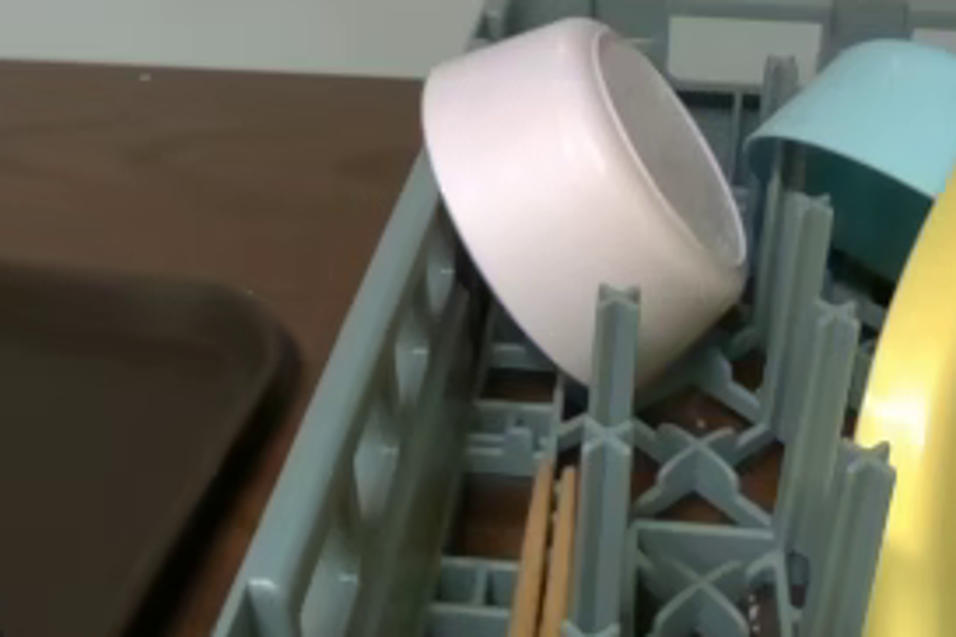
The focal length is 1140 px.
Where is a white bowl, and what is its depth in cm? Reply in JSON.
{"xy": [579, 180], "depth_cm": 29.9}
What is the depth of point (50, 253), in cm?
46.8
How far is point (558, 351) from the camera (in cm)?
30.5
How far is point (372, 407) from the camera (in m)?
0.262
